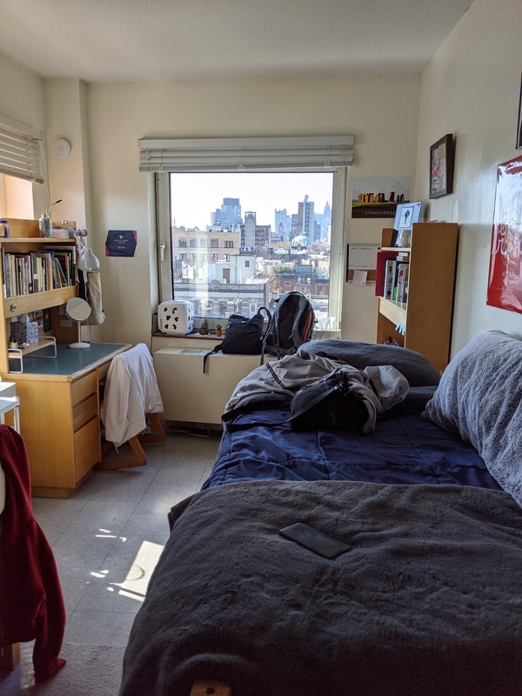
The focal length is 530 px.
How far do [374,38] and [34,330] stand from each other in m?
2.54

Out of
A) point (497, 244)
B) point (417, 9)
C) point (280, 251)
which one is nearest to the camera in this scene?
point (497, 244)

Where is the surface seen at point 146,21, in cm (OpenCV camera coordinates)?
(-58, -164, 267)

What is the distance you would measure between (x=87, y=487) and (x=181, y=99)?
2642mm

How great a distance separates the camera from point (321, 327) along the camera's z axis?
3871 mm

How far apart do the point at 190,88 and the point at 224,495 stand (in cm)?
324

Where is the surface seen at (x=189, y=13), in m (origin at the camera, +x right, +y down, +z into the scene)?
(-0.35, -1.62, 2.56)

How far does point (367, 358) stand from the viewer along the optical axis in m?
2.38

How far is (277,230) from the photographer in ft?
12.8

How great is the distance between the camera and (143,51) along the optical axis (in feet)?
10.2

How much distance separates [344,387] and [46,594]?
122 cm

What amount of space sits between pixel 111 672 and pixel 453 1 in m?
3.07

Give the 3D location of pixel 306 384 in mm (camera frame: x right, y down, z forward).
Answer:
(182, 144, 2119)

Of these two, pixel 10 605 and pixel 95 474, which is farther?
pixel 95 474

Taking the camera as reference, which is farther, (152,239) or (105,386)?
(152,239)

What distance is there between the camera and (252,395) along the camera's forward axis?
207 centimetres

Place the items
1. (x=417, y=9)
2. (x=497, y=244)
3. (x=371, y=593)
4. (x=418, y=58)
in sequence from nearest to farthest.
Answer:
1. (x=371, y=593)
2. (x=497, y=244)
3. (x=417, y=9)
4. (x=418, y=58)

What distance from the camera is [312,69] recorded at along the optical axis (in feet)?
11.1

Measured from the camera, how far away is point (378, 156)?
357 cm

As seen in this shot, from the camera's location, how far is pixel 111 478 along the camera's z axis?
3.23 meters

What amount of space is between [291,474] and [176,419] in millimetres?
2574

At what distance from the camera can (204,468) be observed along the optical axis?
11.2ft

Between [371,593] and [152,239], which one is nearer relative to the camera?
[371,593]
